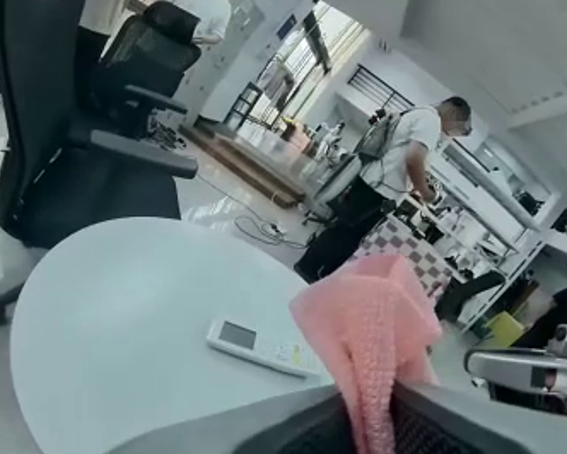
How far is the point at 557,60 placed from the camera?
128.2cm

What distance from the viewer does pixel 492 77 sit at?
7.528 ft

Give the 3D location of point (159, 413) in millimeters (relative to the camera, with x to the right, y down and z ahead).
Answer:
(-131, 170, 218)

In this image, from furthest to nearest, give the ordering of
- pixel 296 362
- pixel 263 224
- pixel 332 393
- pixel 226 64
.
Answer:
pixel 226 64 > pixel 263 224 > pixel 296 362 > pixel 332 393

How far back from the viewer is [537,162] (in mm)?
2544

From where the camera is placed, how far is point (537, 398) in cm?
12.0

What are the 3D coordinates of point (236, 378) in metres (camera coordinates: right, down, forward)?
(-0.066, 0.177, 0.292)

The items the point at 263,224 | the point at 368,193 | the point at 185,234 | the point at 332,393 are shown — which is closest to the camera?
the point at 332,393

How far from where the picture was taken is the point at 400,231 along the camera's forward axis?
5.318 ft

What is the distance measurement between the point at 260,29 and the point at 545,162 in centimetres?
459.4

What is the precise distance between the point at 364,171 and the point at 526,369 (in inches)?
65.05

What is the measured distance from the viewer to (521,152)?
103.37 inches

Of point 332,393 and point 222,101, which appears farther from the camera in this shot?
point 222,101

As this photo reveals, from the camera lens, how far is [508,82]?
2131mm

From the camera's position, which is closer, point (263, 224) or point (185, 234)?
point (185, 234)

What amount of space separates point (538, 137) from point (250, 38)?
4188 mm

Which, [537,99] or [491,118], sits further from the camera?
[491,118]

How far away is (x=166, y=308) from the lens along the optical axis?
0.34 m

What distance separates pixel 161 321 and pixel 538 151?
4.52m

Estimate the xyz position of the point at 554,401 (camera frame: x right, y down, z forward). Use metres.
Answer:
(0.222, 0.155, 0.110)

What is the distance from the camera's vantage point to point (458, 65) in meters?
2.67

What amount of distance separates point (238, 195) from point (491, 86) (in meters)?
3.44

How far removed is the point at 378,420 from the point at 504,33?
3.21m
